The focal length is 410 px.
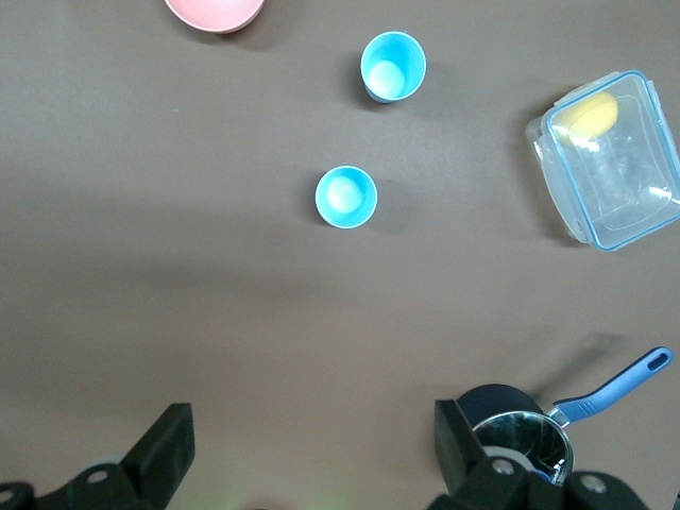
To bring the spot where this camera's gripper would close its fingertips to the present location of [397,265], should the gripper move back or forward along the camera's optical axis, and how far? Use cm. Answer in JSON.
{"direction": "forward", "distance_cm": 44.6}

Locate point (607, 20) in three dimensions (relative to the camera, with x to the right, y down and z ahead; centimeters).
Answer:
(35.3, -31.5, 54.4)

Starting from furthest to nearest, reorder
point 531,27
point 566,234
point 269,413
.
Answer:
1. point 269,413
2. point 566,234
3. point 531,27

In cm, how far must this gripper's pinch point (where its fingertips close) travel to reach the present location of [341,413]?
52.9

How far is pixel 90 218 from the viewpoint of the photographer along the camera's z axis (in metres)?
0.595

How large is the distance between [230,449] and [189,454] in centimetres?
59.3

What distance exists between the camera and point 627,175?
0.541m

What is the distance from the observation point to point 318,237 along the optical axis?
0.602 m

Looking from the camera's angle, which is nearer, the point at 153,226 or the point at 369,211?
the point at 369,211

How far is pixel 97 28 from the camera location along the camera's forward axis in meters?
0.545

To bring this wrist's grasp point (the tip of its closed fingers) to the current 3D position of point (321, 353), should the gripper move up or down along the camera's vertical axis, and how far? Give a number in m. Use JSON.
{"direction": "down", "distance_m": 0.090}

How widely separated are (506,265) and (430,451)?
328 millimetres

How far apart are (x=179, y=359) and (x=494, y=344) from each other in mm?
490

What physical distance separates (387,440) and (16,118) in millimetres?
728

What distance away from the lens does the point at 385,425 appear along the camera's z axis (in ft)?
2.170

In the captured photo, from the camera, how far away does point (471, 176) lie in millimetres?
585

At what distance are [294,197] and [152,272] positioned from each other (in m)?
0.242

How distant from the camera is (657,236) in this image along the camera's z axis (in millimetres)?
601

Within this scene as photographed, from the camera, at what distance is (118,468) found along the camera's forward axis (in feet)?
0.352

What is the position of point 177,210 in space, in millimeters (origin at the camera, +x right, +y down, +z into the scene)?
(-238, -66, 593)

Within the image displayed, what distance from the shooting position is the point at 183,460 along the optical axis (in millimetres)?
139

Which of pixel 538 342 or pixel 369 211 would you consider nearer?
pixel 369 211

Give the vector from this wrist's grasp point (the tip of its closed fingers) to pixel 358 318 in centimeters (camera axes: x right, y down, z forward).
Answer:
(3.5, 3.4, 46.2)

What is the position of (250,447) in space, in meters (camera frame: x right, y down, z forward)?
(-0.151, 0.313, 0.669)

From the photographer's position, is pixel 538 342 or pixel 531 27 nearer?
pixel 531 27

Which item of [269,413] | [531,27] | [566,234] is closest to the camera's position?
[531,27]

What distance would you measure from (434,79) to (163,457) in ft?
1.838
